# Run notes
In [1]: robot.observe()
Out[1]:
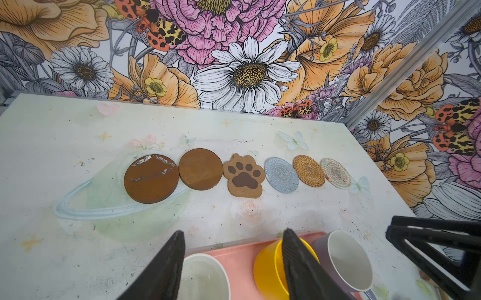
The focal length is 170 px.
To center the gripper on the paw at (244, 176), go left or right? Right
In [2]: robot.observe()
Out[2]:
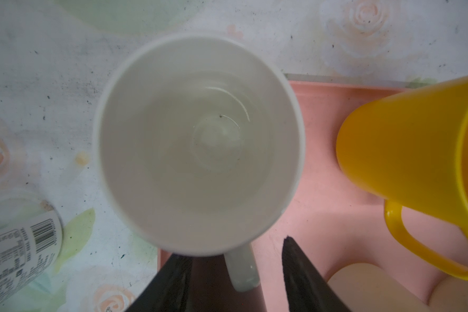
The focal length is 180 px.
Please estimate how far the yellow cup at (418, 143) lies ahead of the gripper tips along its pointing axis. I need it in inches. 0.9 inches
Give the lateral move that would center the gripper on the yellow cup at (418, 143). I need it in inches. Right 3.8 inches
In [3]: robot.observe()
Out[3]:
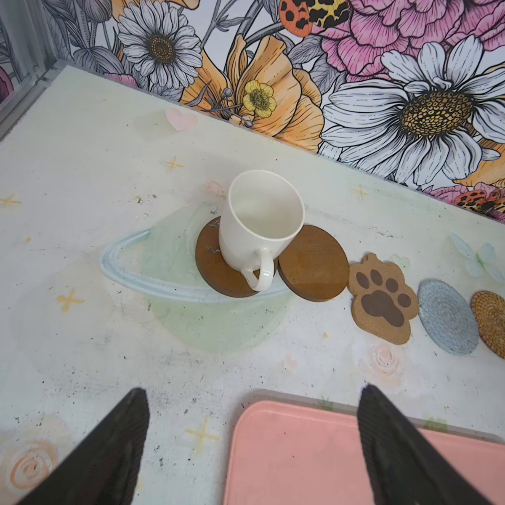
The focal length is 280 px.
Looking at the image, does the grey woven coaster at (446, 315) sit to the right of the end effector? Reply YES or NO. YES
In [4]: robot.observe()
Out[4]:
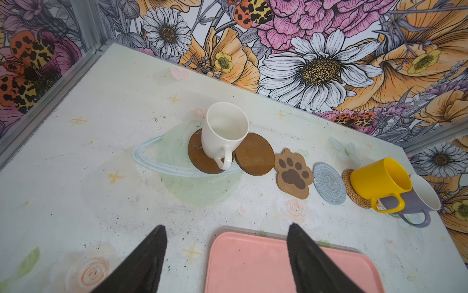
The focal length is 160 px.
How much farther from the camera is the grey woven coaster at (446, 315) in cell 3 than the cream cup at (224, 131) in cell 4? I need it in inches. 2.7 inches
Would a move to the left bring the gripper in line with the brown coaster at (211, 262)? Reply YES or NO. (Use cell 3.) YES
